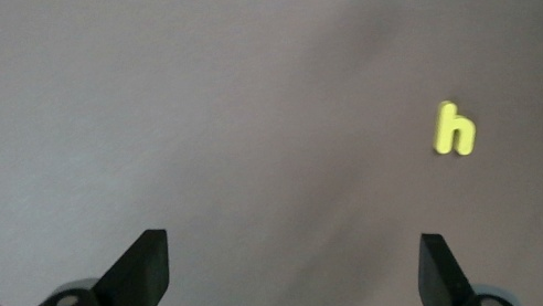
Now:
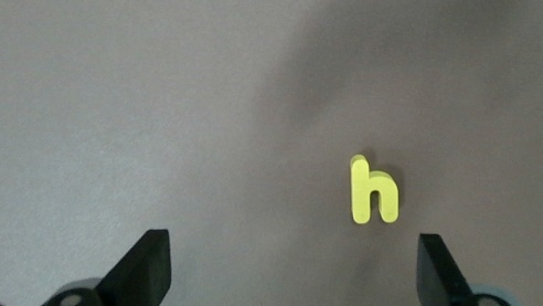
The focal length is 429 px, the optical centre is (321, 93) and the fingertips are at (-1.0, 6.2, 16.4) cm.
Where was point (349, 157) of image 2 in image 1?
[439, 102]
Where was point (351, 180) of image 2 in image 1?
[440, 119]
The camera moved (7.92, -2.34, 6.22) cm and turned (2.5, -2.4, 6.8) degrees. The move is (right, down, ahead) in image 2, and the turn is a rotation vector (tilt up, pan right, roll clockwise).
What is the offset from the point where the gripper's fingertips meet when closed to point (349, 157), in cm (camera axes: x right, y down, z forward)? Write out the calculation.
Same point in image 1: (439, 102)
Lens distortion: small
Corrected for the turn = (439, 102) rotated by (-2.5, 2.4, -6.8) degrees = (460, 106)
Parallax in x = 460 − 349 = 111 px
Pixels from centre = 460 − 321 = 139 px
Depth = (focal length × move right − pixels from centre × move ahead) ÷ parallax = (429 × 7.92 − 139 × 6.22) ÷ 111 = (3397.68 − 864.58) ÷ 111 = 2533.1 ÷ 111 = 22.8 cm
Right of the camera = (x − centre x) × depth ÷ focal length = (349 − 321) × 22.8 ÷ 429 = 1.5 cm
Down from the camera = (y − centre y) × depth ÷ focal length = (157 − 93) × 22.8 ÷ 429 = 3.4 cm
Offset = (right, down, depth) − fingertips = (1.5, 3.4, 22.8) − (-1.0, 6.2, 16.4) = (2.5, -2.8, 6.4) cm
Between the fingers? no
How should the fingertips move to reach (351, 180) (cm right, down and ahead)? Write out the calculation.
Same point in image 1: (440, 119)
Lens distortion: small
Corrected for the turn = (440, 119) rotated by (-2.5, 2.4, -6.8) degrees = (463, 123)
Parallax in x = 463 − 351 = 112 px
Pixels from centre = 463 − 321 = 142 px
Depth = (focal length × move right − pixels from centre × move ahead) ÷ parallax = (429 × 7.92 − 142 × 6.22) ÷ 112 = (3397.68 − 883.24) ÷ 112 = 2514.44 ÷ 112 = 22.5 cm
Right of the camera = (x − centre x) × depth ÷ focal length = (351 − 321) × 22.5 ÷ 429 = 1.6 cm
Down from the camera = (y − centre y) × depth ÷ focal length = (180 − 93) × 22.5 ÷ 429 = 4.6 cm
Offset = (right, down, depth) − fingertips = (1.6, 4.6, 22.5) − (-1.0, 6.2, 16.4) = (2.6, -1.6, 6.1) cm
Between the fingers? no
